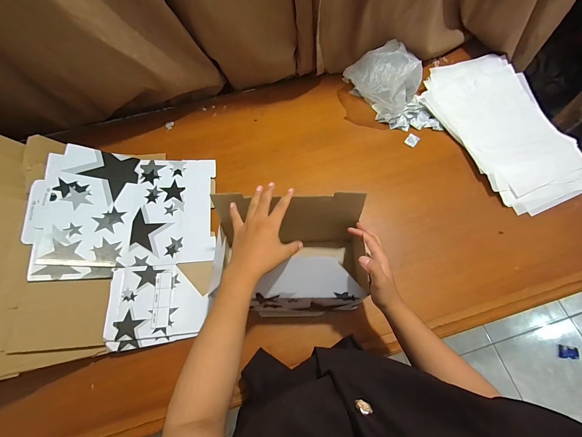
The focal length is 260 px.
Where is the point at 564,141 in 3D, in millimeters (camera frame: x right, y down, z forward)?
(655, -183, 630)

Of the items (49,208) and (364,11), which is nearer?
(49,208)

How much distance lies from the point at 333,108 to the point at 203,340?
25.95 inches

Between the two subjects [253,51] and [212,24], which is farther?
[253,51]

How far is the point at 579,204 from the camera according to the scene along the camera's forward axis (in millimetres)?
589

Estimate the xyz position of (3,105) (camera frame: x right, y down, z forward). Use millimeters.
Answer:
(-665, -262, 610)

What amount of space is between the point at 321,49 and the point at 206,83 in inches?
12.50

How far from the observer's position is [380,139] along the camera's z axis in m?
0.707

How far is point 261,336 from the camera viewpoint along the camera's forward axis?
1.740 ft

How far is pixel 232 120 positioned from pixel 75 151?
375mm

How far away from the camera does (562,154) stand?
0.614m

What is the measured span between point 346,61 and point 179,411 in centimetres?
84.5

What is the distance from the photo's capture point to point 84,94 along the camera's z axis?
2.129ft

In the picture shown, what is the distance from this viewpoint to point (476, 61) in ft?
2.486

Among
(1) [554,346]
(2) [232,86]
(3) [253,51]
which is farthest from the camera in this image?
(1) [554,346]

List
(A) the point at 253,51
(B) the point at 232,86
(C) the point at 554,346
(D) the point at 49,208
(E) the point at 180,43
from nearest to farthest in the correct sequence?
1. (D) the point at 49,208
2. (E) the point at 180,43
3. (A) the point at 253,51
4. (B) the point at 232,86
5. (C) the point at 554,346

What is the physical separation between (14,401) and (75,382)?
13.1 centimetres

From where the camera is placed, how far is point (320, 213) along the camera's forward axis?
1.661 ft

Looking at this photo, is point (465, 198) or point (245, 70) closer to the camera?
point (465, 198)

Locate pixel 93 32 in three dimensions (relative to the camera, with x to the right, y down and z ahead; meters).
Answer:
(-0.357, -0.336, 0.477)

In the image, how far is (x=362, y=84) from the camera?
65.4cm

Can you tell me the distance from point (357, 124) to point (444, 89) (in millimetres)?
295

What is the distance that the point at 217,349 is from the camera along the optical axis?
1.049 ft
